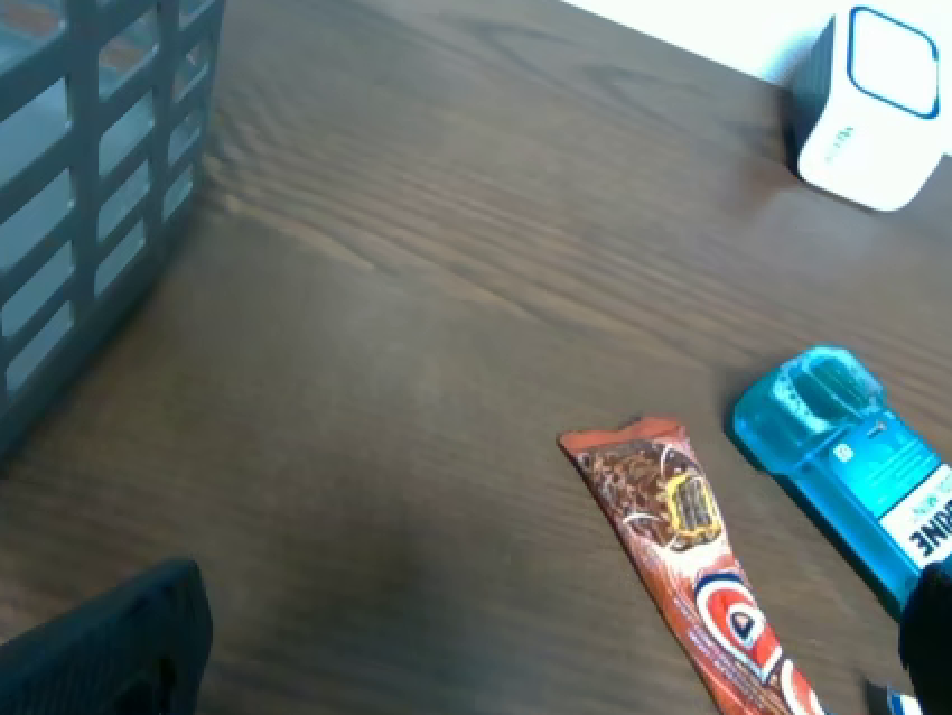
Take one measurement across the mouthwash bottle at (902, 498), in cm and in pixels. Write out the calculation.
True size ≈ 5.4 cm
Edge pixels: (849, 550), (942, 460)
Size in pixels = sqrt((942 - 849)^2 + (550 - 460)^2) = 129 px
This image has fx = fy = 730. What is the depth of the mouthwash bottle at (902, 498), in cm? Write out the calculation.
Distance from the camera = focal length * true size / size in pixels = 730 * 5.4 / 129 = 30.6 cm
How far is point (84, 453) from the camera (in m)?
0.219
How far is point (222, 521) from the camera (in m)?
0.221
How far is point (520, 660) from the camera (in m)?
0.226
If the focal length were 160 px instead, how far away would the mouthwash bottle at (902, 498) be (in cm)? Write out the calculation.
Distance from the camera = focal length * true size / size in pixels = 160 * 5.4 / 129 = 6.7 cm
